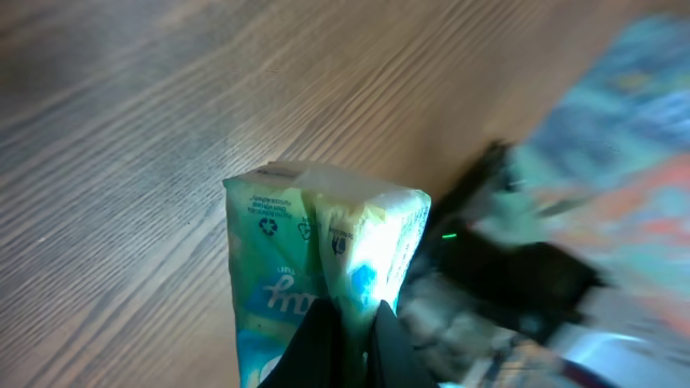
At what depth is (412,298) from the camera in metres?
0.365

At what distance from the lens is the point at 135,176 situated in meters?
0.177

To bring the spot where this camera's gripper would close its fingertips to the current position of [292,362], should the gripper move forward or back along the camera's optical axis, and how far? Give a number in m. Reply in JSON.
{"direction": "back", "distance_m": 0.033}

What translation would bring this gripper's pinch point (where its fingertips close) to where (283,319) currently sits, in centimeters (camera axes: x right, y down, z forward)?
(-1.6, 0.0, 0.0)

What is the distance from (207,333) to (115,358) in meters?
0.059

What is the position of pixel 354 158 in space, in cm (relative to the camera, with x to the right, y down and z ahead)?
(0.6, -2.9, 28.2)

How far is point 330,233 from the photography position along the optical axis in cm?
8.0

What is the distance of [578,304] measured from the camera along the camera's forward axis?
28.0 centimetres

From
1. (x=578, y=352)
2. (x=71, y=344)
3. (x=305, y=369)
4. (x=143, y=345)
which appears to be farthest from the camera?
(x=578, y=352)

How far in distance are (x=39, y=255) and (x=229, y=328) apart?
5.59 inches

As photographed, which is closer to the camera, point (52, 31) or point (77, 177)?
point (52, 31)

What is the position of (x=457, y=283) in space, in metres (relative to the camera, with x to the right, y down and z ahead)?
(0.105, 0.084, 0.329)

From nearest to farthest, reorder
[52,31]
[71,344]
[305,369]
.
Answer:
1. [305,369]
2. [52,31]
3. [71,344]

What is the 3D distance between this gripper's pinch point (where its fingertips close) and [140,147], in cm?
13.9

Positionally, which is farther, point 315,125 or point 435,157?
point 435,157

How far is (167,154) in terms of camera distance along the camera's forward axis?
7.19 inches

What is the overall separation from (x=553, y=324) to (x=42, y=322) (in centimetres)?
34.0

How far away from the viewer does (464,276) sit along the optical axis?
32.5 cm

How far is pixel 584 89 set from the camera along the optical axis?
76.5 centimetres

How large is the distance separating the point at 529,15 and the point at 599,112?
553 millimetres

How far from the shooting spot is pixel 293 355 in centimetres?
6.4

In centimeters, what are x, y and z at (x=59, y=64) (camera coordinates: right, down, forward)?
(-11.5, -5.2, 13.9)

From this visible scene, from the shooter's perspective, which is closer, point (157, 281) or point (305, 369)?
point (305, 369)

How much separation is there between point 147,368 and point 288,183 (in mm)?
224

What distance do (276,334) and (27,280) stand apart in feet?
0.487

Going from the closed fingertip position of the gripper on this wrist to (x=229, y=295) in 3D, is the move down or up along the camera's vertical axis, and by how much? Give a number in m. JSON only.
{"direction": "down", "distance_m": 0.041}

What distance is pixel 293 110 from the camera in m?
0.223
